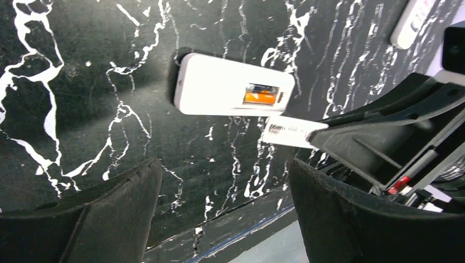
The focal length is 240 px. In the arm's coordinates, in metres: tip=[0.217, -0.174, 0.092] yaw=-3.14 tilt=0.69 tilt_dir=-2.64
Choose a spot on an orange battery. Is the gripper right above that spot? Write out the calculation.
Orange battery: at (252, 98)
Going straight down, the gripper lands at: (170, 113)
Gap right in the picture ≈ 0.076 m
Gap up in the picture ≈ 0.002 m
Picture right, in the arm's axes = (cos(yaw), sin(yaw)) = (cos(-3.14), sin(-3.14)) = (-1.000, -0.002)
Picture up, in the arm's axes = (-sin(yaw), cos(yaw)) = (0.002, -1.000)
Move = gap right × picture right + gap up × picture up = 0.076 × (-1.000, -0.002) + 0.002 × (0.002, -1.000) = (-0.076, -0.002) m
Goal = tip + move = (0.217, -0.174) + (-0.076, -0.002) = (0.141, -0.176) m
Distance to move = √((-0.076)² + (-0.002)²) = 0.076 m
Lined up (within 0.02 m)? 0.076 ≥ 0.02, so no
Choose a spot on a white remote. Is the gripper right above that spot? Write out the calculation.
White remote: at (414, 16)
Going straight down, the gripper lands at: (170, 113)
Gap right in the picture ≈ 0.396 m
Gap up in the picture ≈ 0.054 m
Picture right, in the arm's axes = (cos(yaw), sin(yaw)) = (cos(-3.14), sin(-3.14)) = (-1.000, -0.002)
Picture up, in the arm's axes = (-sin(yaw), cos(yaw)) = (0.002, -1.000)
Move = gap right × picture right + gap up × picture up = 0.396 × (-1.000, -0.002) + 0.054 × (0.002, -1.000) = (-0.396, -0.055) m
Goal = tip + move = (0.217, -0.174) + (-0.396, -0.055) = (-0.179, -0.229) m
Distance to move = √((-0.396)² + (-0.055)²) = 0.400 m
Lined up (within 0.02 m)? 0.400 ≥ 0.02, so no
